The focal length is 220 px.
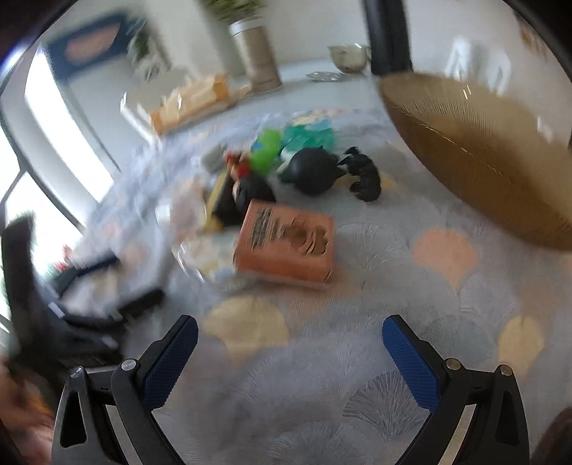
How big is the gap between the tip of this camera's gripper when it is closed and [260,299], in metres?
0.022

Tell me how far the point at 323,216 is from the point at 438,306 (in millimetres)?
94

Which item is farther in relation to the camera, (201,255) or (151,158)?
(151,158)

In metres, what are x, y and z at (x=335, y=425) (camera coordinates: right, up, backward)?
(0.025, -0.090, -0.088)

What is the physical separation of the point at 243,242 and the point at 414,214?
12.6 centimetres

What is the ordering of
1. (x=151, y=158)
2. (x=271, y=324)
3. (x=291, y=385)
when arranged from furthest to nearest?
(x=151, y=158) > (x=271, y=324) > (x=291, y=385)

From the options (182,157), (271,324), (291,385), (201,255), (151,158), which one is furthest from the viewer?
(151,158)

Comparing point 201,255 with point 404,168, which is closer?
point 201,255

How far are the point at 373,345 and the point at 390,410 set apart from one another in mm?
40

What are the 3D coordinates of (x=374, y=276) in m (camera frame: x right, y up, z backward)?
(0.054, -0.014, -0.130)

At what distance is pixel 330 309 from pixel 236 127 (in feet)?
1.009

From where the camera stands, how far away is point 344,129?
233mm

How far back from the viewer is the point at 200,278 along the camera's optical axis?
0.157m

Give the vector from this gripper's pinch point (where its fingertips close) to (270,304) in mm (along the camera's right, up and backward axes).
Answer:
(-12, 5, -5)

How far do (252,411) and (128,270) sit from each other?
0.180 m

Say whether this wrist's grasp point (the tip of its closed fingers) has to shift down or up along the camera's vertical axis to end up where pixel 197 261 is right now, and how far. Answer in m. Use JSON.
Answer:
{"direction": "up", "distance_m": 0.031}

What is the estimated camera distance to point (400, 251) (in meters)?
0.135

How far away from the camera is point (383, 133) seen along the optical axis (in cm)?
21.6

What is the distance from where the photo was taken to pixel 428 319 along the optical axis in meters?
0.107

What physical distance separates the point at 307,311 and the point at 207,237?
92mm

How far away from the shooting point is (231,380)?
4.44 inches

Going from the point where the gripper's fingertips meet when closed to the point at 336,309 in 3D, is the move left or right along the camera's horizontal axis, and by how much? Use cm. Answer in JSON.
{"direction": "right", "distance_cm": 2.7}

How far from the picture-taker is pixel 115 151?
75.1 centimetres

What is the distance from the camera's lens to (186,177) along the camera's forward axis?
0.247 metres

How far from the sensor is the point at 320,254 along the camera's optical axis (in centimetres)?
12.6

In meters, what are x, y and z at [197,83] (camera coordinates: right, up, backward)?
(-0.203, 0.383, -0.356)

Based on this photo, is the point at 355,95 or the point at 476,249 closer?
the point at 476,249
